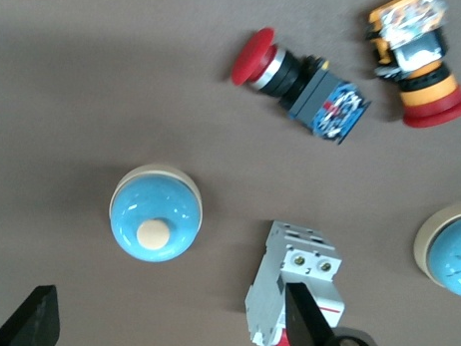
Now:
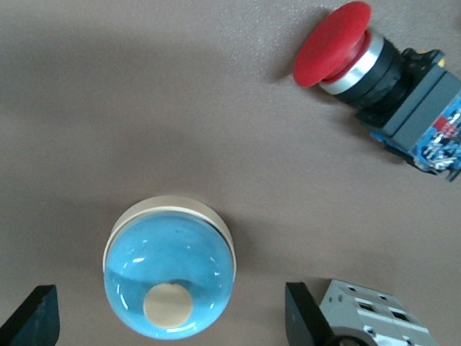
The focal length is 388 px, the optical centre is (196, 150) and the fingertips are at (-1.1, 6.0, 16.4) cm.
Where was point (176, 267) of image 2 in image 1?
[158, 209]
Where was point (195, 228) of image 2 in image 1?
[172, 185]
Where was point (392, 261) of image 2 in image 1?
[315, 206]
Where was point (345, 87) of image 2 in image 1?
[263, 84]
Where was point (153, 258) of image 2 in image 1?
[142, 204]
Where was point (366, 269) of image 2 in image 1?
[297, 212]
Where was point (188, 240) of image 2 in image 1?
[167, 193]
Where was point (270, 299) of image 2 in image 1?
[231, 236]
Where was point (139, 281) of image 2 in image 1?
[133, 220]
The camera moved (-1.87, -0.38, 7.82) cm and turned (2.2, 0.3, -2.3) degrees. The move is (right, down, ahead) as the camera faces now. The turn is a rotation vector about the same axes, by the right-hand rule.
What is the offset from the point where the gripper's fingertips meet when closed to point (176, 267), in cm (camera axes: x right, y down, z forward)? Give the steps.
Match in image 1: (158, 209)
Lens distortion: small
With the camera's turn undone = (158, 209) rotated by (-2.2, -0.3, 2.3) degrees = (153, 223)
Shift in y = 223 − 267 = -44 px
Pixels from centre = 223 − 150 = 73 px
Depth = (focal length × move down − pixels from centre × move ahead) ÷ shift = (388 × (-0.38) − 73 × 7.82) ÷ (-44) = (-147.44 − 570.86) ÷ (-44) = -718.3 ÷ (-44) = 16.3 cm
Right of the camera = (x − centre x) × depth ÷ focal length = (176 − 196) × 16.3 ÷ 388 = -0.8 cm
Down from the camera = (y − centre y) × depth ÷ focal length = (267 − 150) × 16.3 ÷ 388 = 4.9 cm
Offset = (right, down, depth) − fingertips = (-0.8, 4.9, 16.3) − (-1.1, 6.0, 16.4) = (0.3, -1.1, -0.1) cm
Would the fingertips close on that exact spot? maybe
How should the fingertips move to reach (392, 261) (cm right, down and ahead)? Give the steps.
Match in image 1: (315, 206)
Lens distortion: small
With the camera's turn undone = (315, 206) rotated by (-2.2, -0.3, 2.3) degrees = (311, 226)
Shift in x = 311 − 392 = -81 px
Pixels from centre = 311 − 196 = 115 px
Depth = (focal length × move right − pixels from centre × move ahead) ÷ shift = (388 × (-1.87) − 115 × 7.82) ÷ (-81) = (-725.56 − 899.3) ÷ (-81) = -1624.86 ÷ (-81) = 20.1 cm
Right of the camera = (x − centre x) × depth ÷ focal length = (392 − 196) × 20.1 ÷ 388 = 10.2 cm
Down from the camera = (y − centre y) × depth ÷ focal length = (261 − 150) × 20.1 ÷ 388 = 5.8 cm
Offset = (right, down, depth) − fingertips = (10.2, 5.8, 20.1) − (-1.1, 6.0, 16.4) = (11.3, -0.2, 3.7) cm
Would the fingertips close on that exact spot? no
